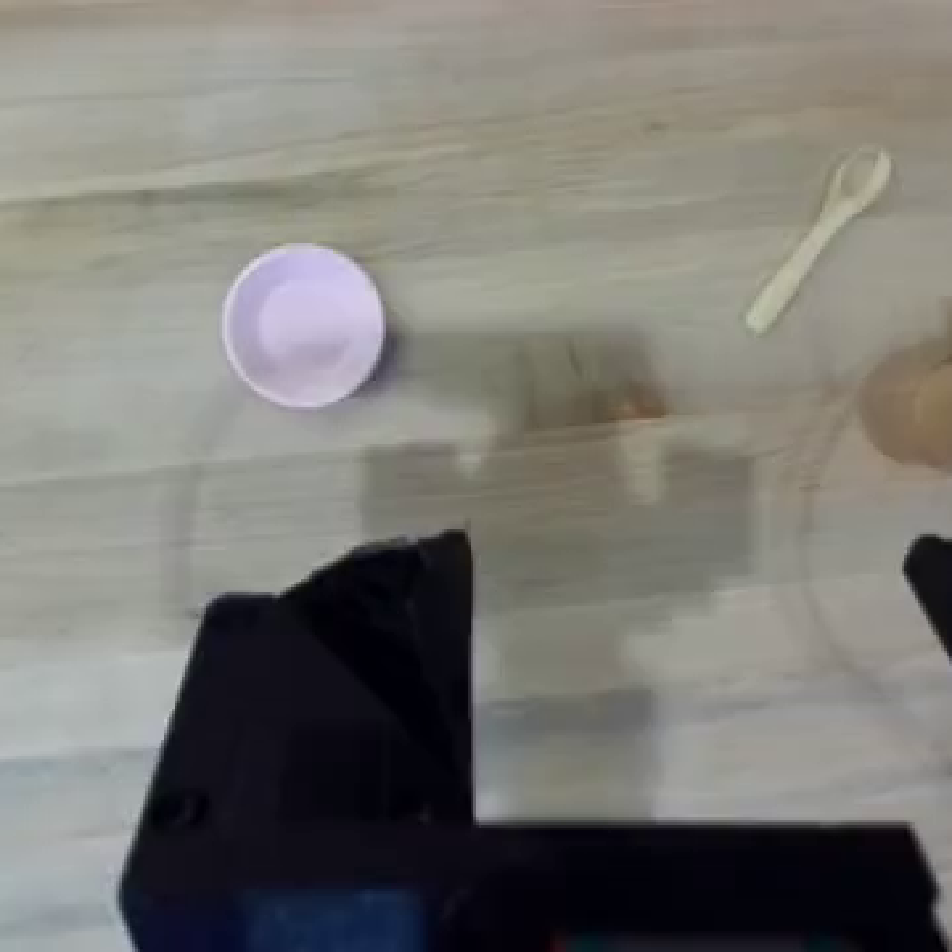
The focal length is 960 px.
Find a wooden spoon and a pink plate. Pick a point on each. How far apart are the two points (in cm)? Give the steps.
Wooden spoon: at (818, 236), depth ~ 48.7 cm
Pink plate: at (300, 326), depth ~ 47.5 cm
Difference in the image plane ~ 26.4 cm
Depth difference = 48.7 - 47.5 = 1.2 cm
Total distance = sqrt(difference in the image plane**2 + depth difference**2) = sqrt(26.4**2 + 1.2**2) = 26.4 cm
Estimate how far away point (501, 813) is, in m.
0.496
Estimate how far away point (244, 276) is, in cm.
46.6
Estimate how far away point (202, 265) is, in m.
0.476
